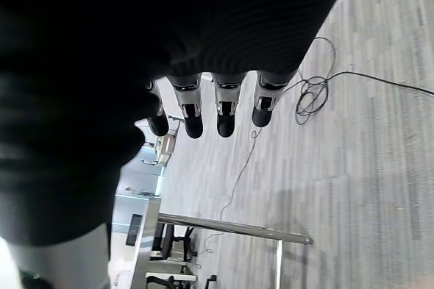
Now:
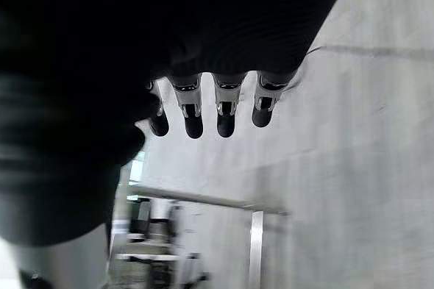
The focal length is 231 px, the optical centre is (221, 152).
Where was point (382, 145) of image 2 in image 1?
[414, 177]
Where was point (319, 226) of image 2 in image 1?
[347, 259]
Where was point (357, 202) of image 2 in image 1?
[387, 235]
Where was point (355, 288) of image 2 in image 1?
out of view
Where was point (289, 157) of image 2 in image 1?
[313, 183]
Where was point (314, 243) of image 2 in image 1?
[341, 276]
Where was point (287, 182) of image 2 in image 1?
[312, 209]
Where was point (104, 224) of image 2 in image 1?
on the gripper
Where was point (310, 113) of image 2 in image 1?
[335, 138]
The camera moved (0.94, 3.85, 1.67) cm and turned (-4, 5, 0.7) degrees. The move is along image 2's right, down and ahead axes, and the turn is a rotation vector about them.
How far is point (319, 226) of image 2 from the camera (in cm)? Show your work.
In image 1: (347, 259)
Lens distortion: small
Without the rotation = (347, 259) rotated by (4, -5, -0.7) degrees = (320, 235)
Shift in y = 235 - 226 = 9 px, too small to triangulate
Depth: about 94.8 cm
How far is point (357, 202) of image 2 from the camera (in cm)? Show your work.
In image 1: (387, 235)
Lens distortion: small
Without the rotation = (387, 235) rotated by (4, -5, -0.7) degrees = (356, 211)
Shift in y = 211 - 202 = 9 px, too small to triangulate
Depth: about 81.8 cm
